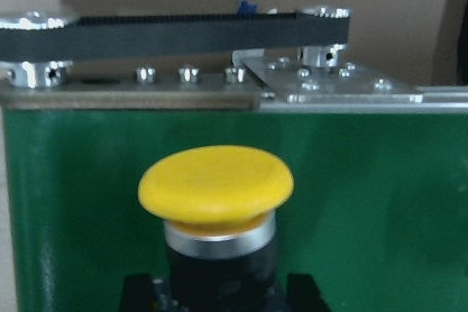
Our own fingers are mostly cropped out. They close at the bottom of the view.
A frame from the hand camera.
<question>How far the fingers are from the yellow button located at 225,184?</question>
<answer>5.0 centimeters</answer>
